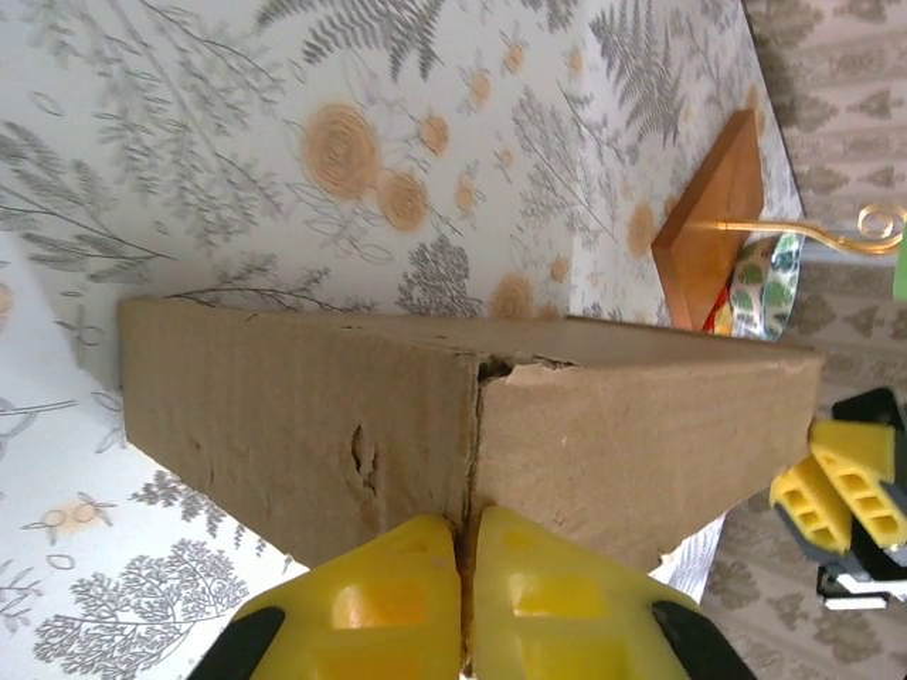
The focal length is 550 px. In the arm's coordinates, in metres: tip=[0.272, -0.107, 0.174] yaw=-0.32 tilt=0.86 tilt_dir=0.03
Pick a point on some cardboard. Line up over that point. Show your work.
Cardboard: pixel (329, 428)
Going straight down, the gripper lands at: (358, 489)
Offset right in the image ≈ -0.001 m
Offset up in the image ≈ 0.011 m
Image right, in the arm's axes = (cos(yaw), sin(yaw)) = (cos(-0.32), sin(-0.32)) = (0.949, -0.315)
Image up, in the arm's axes = (-sin(yaw), cos(yaw)) = (0.315, 0.949)
Move = offset right · image right + offset up · image up = -0.001 · (0.949, -0.315) + 0.011 · (0.315, 0.949) = (0.003, 0.011) m
New position = tip + move = (0.272, -0.107) + (0.003, 0.011) = (0.275, -0.096) m
Distance to move = √(0.003² + 0.011²) = 0.011 m
Lined up before moving (within 0.02 m)? 0.011 < 0.02, so yes
